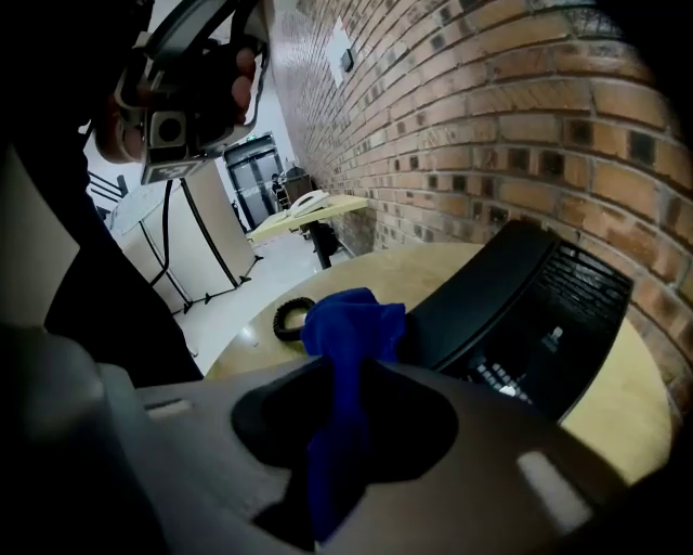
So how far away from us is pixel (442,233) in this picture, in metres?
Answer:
Roughly 0.460 metres
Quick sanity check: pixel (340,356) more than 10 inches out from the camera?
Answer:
No
